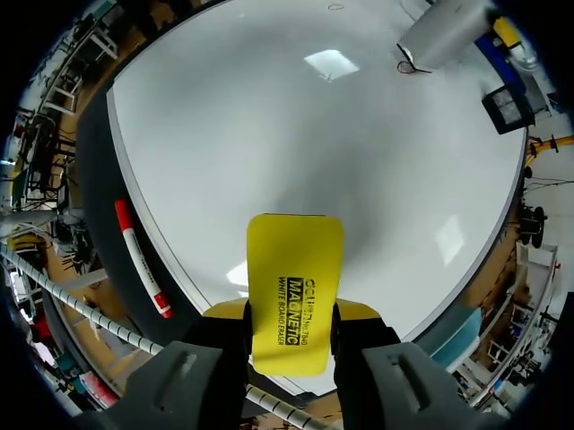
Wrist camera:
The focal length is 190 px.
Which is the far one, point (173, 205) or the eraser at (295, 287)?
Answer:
point (173, 205)
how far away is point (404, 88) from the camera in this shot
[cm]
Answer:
14.8 cm
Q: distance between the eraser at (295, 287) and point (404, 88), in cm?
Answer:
23.1 cm
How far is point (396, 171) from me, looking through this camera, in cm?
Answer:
15.2 cm
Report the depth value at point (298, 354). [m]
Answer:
0.087 m
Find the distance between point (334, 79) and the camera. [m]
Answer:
0.148 m
